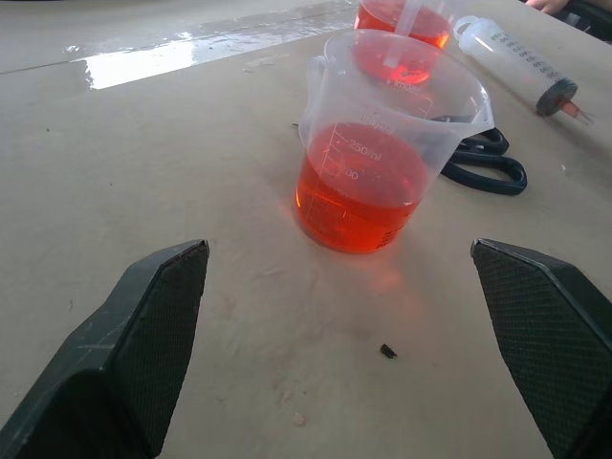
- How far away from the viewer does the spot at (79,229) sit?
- Its depth is about 15.5 centimetres.
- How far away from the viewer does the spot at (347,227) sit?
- Its depth is about 17.2 centimetres.
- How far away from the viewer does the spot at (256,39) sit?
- Its depth is about 30.9 centimetres.
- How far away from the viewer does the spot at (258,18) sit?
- Its depth is about 33.6 centimetres.
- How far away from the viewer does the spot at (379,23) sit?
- Its depth is about 28.4 centimetres.
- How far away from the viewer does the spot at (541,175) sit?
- Its depth is about 27.2 centimetres.
